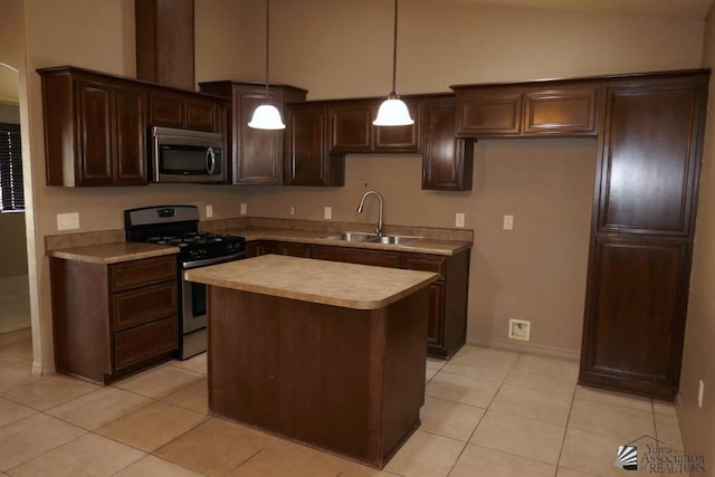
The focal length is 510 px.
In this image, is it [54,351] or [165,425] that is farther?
[54,351]

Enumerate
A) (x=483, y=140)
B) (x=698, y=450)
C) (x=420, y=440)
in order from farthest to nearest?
(x=483, y=140)
(x=420, y=440)
(x=698, y=450)

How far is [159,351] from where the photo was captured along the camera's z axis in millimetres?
3943

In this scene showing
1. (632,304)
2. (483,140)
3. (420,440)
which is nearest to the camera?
(420,440)

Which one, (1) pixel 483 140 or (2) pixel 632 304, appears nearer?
(2) pixel 632 304

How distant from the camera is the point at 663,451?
286 cm

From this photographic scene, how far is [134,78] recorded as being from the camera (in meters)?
4.05

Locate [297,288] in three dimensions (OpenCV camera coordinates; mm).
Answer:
(-308, 259, 2611)

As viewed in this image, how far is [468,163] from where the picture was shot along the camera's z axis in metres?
4.43

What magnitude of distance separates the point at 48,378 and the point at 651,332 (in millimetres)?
4330

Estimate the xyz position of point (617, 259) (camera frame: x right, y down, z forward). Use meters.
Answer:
(1.82, 0.15, 3.55)

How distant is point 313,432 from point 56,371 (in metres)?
2.29

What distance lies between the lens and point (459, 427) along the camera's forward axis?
3.09 meters

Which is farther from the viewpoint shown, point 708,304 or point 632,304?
point 632,304

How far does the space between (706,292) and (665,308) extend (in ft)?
2.56

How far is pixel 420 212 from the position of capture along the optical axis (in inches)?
188

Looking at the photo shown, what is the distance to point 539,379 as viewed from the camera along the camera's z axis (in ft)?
12.7

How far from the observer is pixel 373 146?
4.66 meters

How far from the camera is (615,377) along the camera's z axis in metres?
3.63

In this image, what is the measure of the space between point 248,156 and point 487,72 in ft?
7.72

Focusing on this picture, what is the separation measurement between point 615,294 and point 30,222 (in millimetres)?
4202

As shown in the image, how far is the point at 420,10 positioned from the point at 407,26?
17 cm

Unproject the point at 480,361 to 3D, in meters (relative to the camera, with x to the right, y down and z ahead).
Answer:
(1.03, 1.02, 4.23)
